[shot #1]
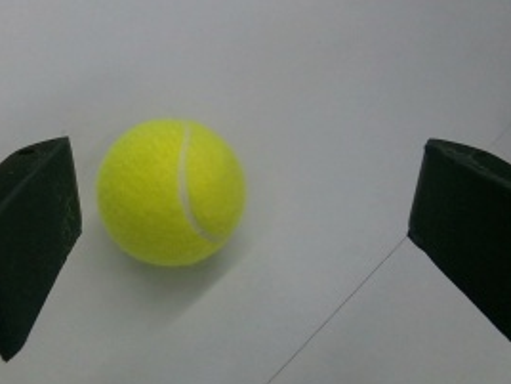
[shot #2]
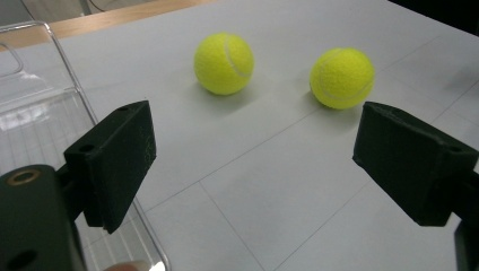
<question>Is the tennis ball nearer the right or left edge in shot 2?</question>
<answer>Right</answer>
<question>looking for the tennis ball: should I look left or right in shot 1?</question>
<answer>Left</answer>
